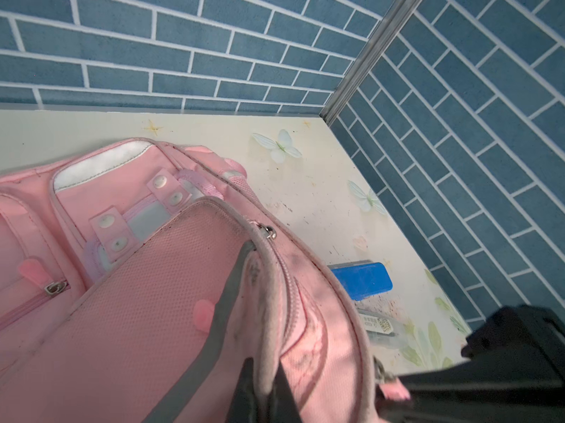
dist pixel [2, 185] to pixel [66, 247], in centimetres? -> 9.2 cm
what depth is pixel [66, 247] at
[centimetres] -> 21.6 cm
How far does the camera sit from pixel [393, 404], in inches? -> 4.8 in
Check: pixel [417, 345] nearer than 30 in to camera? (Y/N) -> Y
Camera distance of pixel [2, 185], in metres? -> 0.219 m
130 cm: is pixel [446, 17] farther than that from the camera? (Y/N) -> N
